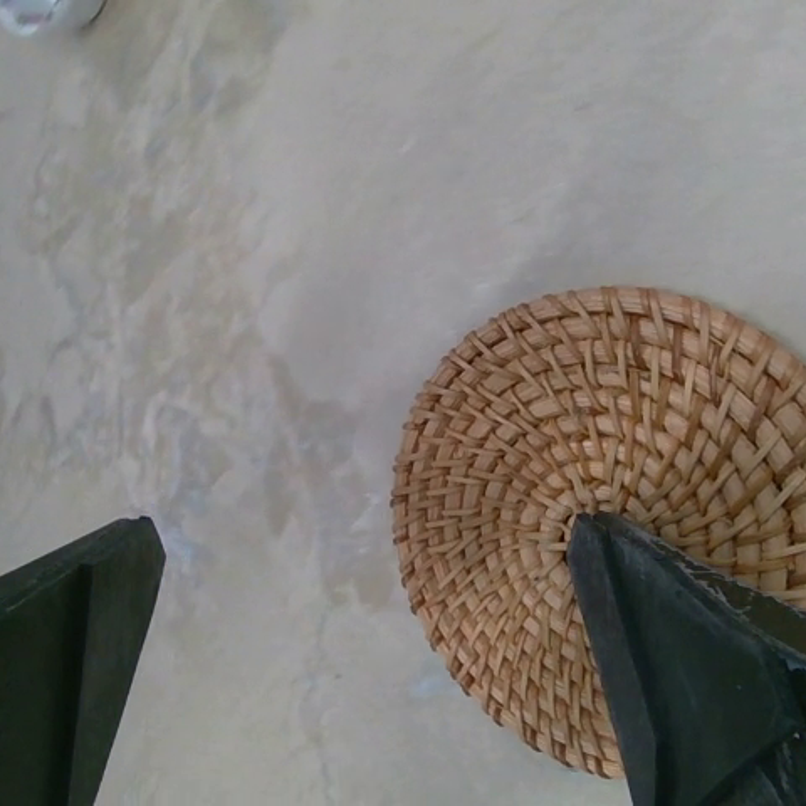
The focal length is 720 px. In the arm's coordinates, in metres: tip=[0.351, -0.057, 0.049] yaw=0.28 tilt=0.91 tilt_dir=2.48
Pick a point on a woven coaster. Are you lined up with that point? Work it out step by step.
Woven coaster: pixel (617, 403)
Where the gripper would land if lowered vertically: (448, 502)
Offset right in the image ~ 0.039 m
Offset up in the image ~ 0.026 m
Image right, in the arm's axes = (cos(yaw), sin(yaw)) = (cos(0.28), sin(0.28)) = (0.961, 0.276)
Image up, in the arm's axes = (-sin(yaw), cos(yaw)) = (-0.276, 0.961)
Move = offset right * image right + offset up * image up = 0.039 * (0.961, 0.276) + 0.026 * (-0.276, 0.961) = (0.030, 0.036) m
New position = tip + move = (0.351, -0.057) + (0.030, 0.036) = (0.381, -0.021) m
Length of the move = sqrt(0.030**2 + 0.036**2) = 0.047 m
Lined up (within 0.02 m)? 0.047 >= 0.02, so no
